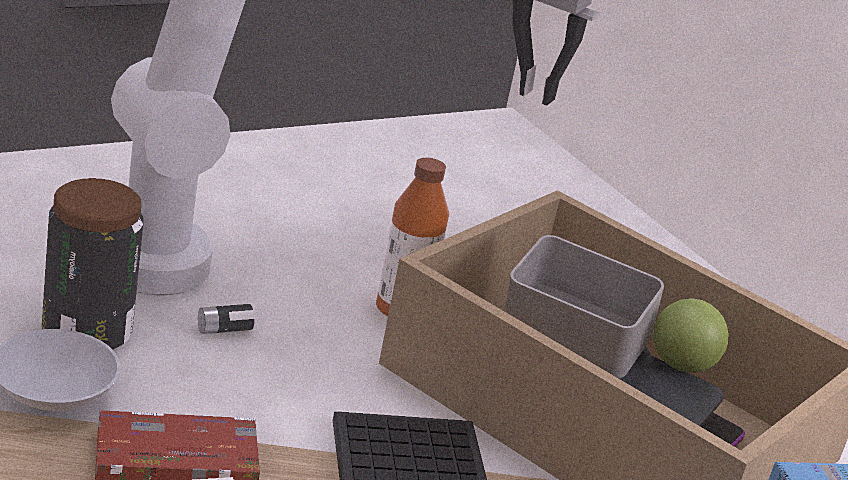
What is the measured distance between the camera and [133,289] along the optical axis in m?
1.381

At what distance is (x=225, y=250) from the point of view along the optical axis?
1.593m

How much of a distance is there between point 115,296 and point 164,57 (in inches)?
9.10

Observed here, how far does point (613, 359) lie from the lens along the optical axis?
4.557 ft

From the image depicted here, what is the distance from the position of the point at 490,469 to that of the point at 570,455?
0.241 feet

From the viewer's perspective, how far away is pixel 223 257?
5.184ft

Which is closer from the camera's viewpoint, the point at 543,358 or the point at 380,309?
the point at 543,358

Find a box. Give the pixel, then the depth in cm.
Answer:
(175, 447), 125.3 cm

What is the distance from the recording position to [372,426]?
134.0 cm

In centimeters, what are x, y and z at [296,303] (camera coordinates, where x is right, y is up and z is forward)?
(-13.1, -6.5, 152.7)

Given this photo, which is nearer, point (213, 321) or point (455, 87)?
point (213, 321)

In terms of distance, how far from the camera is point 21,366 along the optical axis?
4.374 feet

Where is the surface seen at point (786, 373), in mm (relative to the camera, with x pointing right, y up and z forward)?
(354, -130, 1455)

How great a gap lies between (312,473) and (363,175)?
58.6 centimetres

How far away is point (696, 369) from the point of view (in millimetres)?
1405

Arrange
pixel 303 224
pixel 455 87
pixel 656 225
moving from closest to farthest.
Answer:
pixel 303 224, pixel 656 225, pixel 455 87

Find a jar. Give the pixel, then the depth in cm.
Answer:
(93,259), 133.0 cm

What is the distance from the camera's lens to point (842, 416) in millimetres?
1389

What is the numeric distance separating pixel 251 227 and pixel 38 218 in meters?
0.228
